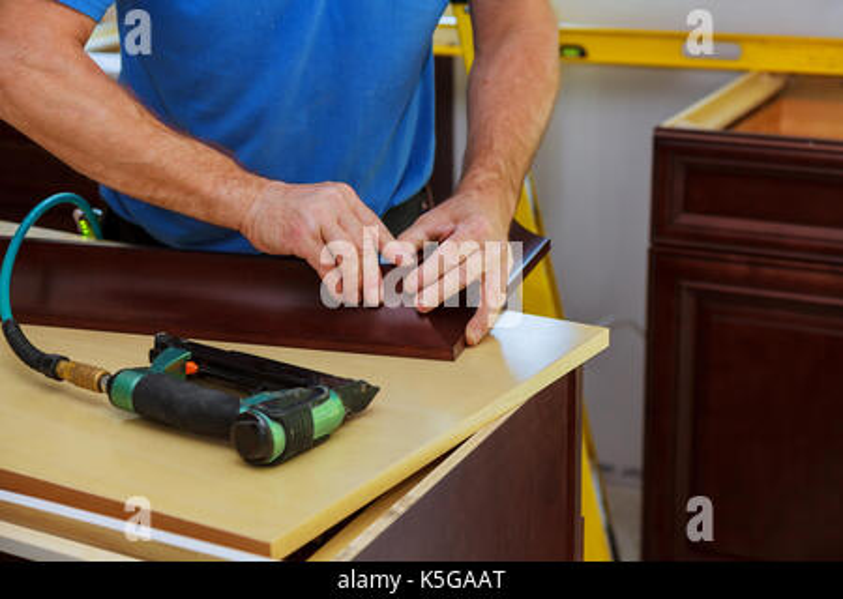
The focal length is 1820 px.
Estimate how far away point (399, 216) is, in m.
2.182
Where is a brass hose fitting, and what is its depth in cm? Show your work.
Position in the image: (83, 375)
Opposite edges: (57, 365), (103, 380)
Size in pixels = sqrt((103 - 57)**2 + (380 - 365)**2) = 48 px
Real size ~ 4.3 cm
Depth = focal length * real size / size in pixels = 1820 * 4.3 / 48 = 163.0 cm
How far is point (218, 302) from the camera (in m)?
1.752
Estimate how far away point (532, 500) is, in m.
1.667
